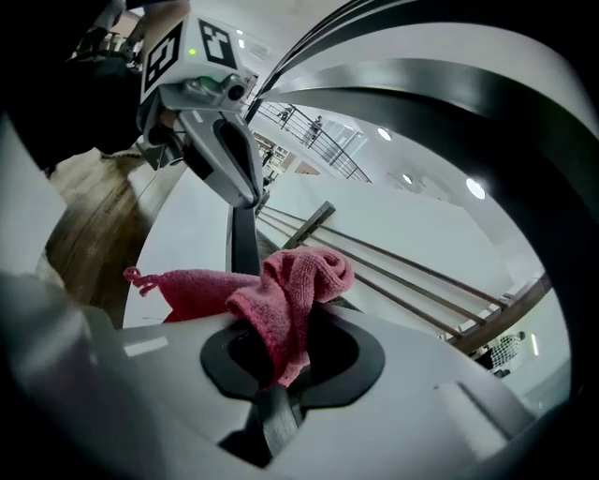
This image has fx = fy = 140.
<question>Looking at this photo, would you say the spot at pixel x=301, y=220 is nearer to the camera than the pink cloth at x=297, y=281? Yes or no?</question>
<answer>no</answer>
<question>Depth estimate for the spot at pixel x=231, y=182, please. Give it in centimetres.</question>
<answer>about 11.2 cm</answer>
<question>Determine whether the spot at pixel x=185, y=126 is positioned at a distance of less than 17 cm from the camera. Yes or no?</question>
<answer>yes</answer>
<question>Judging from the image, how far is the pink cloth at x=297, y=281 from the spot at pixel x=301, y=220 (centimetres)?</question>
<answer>about 222.9 cm</answer>
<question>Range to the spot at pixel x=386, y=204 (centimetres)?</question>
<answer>about 135.3 cm</answer>
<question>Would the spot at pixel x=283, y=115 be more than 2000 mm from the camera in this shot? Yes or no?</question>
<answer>yes</answer>
